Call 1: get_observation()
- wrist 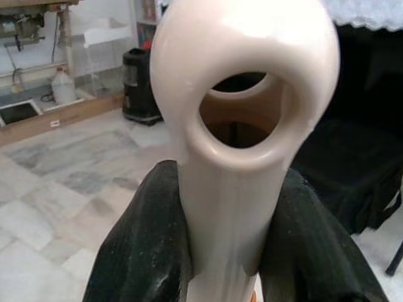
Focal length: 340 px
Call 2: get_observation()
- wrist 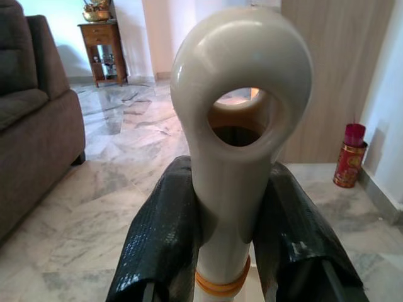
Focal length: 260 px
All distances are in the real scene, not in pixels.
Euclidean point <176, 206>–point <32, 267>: 116.1 cm
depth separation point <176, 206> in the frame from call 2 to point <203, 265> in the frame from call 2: 2.9 cm
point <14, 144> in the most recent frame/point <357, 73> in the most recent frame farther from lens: Point <357, 73> in the most recent frame
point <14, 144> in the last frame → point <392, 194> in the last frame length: 145.3 cm
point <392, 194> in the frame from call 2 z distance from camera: 100.5 cm
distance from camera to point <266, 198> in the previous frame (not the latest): 6.5 cm
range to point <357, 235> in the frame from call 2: 96.8 cm
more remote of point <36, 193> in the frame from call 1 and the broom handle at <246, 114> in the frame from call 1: Point <36, 193> in the frame from call 1
